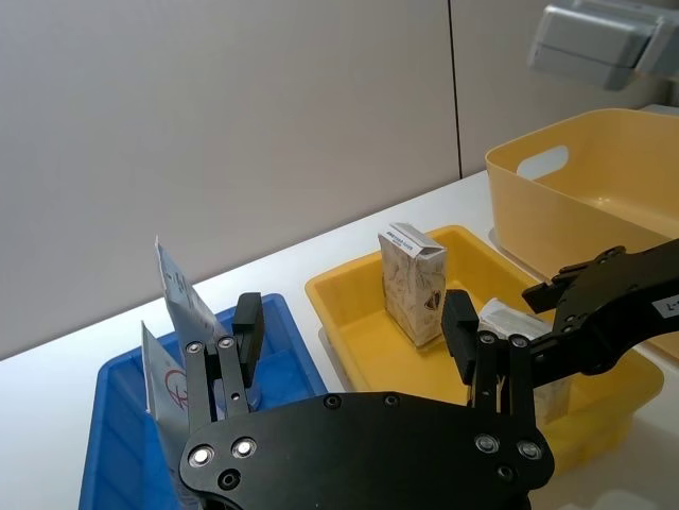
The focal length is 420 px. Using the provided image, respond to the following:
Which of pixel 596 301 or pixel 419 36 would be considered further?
pixel 419 36

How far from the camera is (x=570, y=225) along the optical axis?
1.309 ft

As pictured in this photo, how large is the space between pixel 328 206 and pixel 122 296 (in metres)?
0.311

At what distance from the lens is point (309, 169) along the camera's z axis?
0.589 metres

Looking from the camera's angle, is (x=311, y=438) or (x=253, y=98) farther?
(x=253, y=98)

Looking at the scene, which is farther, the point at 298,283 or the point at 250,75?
the point at 298,283

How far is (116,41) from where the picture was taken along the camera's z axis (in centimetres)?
42.5

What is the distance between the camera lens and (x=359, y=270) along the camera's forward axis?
1.475ft

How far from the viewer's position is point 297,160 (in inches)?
22.64

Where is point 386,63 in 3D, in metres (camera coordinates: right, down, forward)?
(0.066, -0.262, 0.565)

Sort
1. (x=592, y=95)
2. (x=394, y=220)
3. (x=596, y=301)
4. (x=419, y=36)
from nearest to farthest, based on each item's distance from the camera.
(x=596, y=301), (x=419, y=36), (x=394, y=220), (x=592, y=95)

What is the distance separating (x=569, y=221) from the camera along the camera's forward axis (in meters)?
0.398

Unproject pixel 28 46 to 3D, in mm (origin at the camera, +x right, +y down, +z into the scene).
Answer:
(-298, -202, 398)

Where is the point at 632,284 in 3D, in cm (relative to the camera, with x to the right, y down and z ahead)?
(13.9, 1.3, 19.5)

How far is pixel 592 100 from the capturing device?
0.783m

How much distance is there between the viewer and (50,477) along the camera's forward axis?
390 mm

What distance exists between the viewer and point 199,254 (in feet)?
1.876

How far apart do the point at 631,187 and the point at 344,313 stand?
41.0 cm

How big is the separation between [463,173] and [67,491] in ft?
2.248

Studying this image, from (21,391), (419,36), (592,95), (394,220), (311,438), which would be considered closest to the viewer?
(311,438)

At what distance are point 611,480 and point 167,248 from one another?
1.711 ft

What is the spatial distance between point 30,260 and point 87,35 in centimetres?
25.9

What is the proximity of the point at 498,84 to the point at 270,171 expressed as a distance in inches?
15.68
